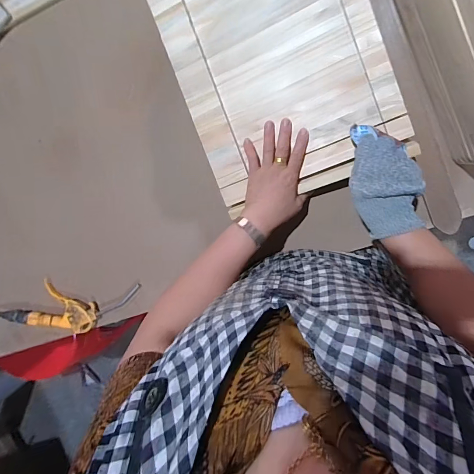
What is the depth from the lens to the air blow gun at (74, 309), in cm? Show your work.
Edge pixels: (3, 315), (141, 285)
Actual size parallel to the image plane ≈ 26.4 cm
Size in pixels = √((141 − 3)² + (315 − 285)²) = 141 px
Focal length ≈ 320 px
Depth = focal length × actual size / size in pixels = 320 × 26.4 / 141 = 59.9 cm
